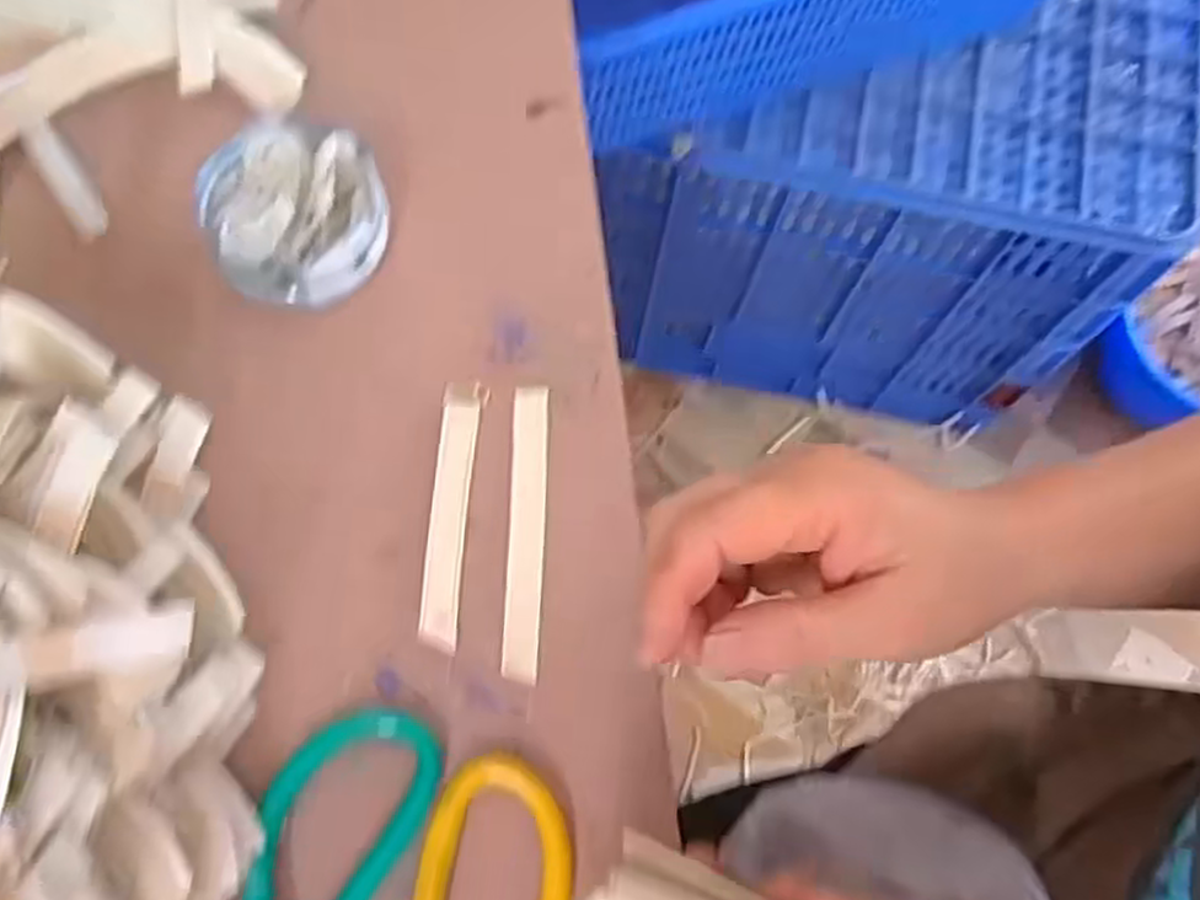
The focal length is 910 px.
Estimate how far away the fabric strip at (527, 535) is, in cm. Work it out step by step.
Edge pixels: (533, 387), (519, 684)
True size ≈ 11.2 cm
Apparent size = √((533 - 519)² + (684 - 387)²) = 297 px
Distance from the camera = focal length × true size / apparent size = 910 × 11.2 / 297 = 34.3 cm
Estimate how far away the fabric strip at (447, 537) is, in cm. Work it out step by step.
Edge pixels: (464, 388), (435, 650)
True size ≈ 9.7 cm
Apparent size = √((464 - 435)² + (650 - 388)²) = 264 px
Distance from the camera = focal length × true size / apparent size = 910 × 9.7 / 264 = 33.4 cm
